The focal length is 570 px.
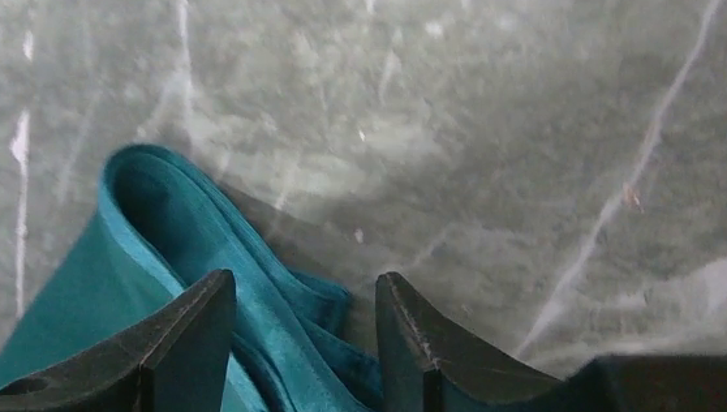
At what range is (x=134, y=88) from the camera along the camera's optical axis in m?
0.186

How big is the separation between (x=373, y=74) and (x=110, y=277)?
11.5 centimetres

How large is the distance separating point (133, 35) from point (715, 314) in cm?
18.1

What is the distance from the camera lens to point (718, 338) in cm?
12.5

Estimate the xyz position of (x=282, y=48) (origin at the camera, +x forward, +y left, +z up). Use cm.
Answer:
(16.1, 2.4, 4.5)

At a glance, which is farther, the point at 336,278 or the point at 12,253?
the point at 12,253

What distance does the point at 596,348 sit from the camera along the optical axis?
0.136 meters

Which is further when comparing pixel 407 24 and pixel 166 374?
pixel 407 24

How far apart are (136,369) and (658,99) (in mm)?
116

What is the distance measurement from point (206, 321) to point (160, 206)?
0.080 m

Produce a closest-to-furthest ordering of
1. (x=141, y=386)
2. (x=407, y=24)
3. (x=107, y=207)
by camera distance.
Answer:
(x=141, y=386), (x=407, y=24), (x=107, y=207)

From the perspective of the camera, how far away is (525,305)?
14.1 cm

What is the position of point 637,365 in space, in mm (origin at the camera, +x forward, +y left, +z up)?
(35, -17, -10)

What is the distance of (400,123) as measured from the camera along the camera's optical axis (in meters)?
0.149

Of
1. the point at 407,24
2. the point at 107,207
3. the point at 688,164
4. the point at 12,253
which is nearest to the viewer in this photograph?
the point at 688,164

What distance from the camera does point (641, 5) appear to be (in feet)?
0.406

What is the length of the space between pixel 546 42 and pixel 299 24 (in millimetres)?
66

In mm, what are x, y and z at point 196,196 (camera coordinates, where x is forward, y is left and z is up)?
(174, 52, 3)

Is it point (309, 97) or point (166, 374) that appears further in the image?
point (309, 97)

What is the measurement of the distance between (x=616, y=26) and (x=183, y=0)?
124 millimetres

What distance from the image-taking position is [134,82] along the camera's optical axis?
18.6cm

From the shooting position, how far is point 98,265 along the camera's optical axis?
193mm

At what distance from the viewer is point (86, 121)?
0.197 m
